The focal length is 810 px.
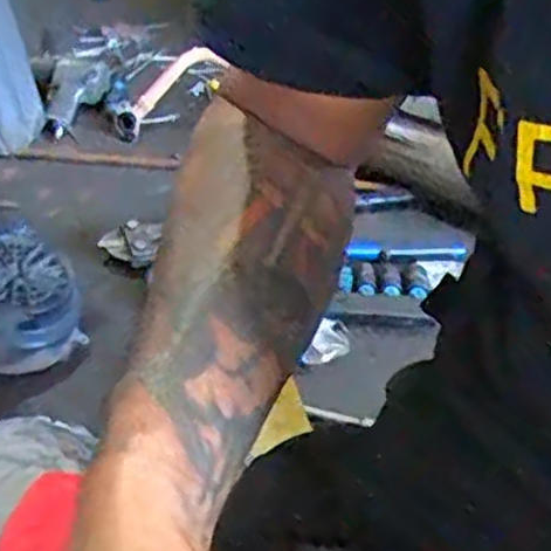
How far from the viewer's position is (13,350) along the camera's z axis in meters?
0.76

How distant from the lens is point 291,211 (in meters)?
0.35

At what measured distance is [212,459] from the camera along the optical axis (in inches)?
10.86

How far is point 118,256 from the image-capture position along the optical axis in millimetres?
943

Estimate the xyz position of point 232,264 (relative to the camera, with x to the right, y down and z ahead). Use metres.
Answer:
(-0.017, -0.004, 0.321)

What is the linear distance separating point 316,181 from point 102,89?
3.294 ft

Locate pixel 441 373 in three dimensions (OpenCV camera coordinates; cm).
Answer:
(6.8, 4.1, 34.9)

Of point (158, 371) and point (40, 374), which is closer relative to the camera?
point (158, 371)

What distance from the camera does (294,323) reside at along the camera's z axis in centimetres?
33.8

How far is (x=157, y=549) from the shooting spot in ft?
0.75

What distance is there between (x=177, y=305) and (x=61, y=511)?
15.24 inches

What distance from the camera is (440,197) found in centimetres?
78.0

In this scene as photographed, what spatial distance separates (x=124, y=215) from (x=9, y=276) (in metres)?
0.34

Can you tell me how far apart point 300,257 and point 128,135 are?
93.7 centimetres

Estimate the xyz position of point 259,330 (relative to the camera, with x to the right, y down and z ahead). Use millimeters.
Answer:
(-7, 21, 317)

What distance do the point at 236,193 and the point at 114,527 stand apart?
0.519 ft

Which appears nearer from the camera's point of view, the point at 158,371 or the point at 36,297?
the point at 158,371

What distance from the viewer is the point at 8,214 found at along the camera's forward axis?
1033mm

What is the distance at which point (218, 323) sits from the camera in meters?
0.30

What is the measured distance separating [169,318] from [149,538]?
0.316 ft

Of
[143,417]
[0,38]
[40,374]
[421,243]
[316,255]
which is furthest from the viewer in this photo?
[421,243]

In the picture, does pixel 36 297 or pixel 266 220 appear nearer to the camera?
pixel 266 220

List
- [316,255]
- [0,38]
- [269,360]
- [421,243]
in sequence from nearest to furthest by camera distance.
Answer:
[269,360] → [316,255] → [0,38] → [421,243]
